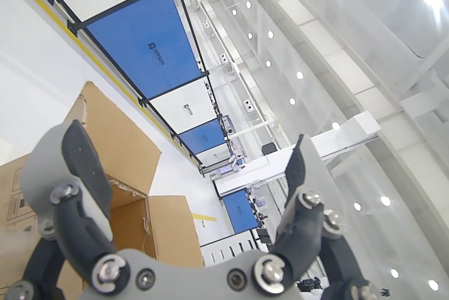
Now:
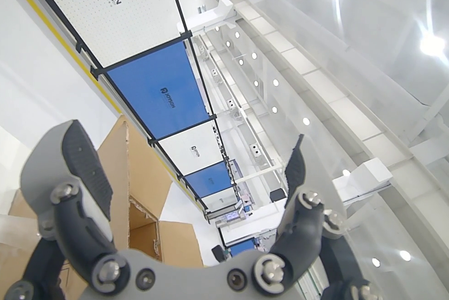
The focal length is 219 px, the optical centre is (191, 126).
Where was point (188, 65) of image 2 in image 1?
[176, 17]
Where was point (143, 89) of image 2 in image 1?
[129, 46]
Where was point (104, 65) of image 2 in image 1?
[82, 19]
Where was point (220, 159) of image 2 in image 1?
[214, 116]
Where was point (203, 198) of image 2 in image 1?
[197, 154]
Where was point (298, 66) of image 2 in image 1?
[295, 16]
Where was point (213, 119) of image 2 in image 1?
[205, 76]
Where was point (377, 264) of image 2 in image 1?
[358, 208]
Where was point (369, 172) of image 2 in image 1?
[358, 125]
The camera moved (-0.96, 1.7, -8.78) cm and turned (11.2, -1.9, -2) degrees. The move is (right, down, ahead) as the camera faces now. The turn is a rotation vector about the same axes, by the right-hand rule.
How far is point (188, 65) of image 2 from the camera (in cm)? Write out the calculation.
Match in image 1: (176, 17)
Lens distortion: small
Corrected for the turn = (176, 17) rotated by (-11.2, 1.9, 2) degrees = (187, 66)
Shift in x = 187 - 188 = -1 px, too small to triangulate
Estimated depth ≈ 269.1 cm
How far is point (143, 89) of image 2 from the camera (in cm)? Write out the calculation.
Match in image 1: (129, 46)
Lens distortion: small
Corrected for the turn = (129, 46) rotated by (-11.2, 1.9, 2) degrees = (142, 90)
Shift in x = 142 - 143 = -1 px, too small to triangulate
Estimated depth ≈ 278.2 cm
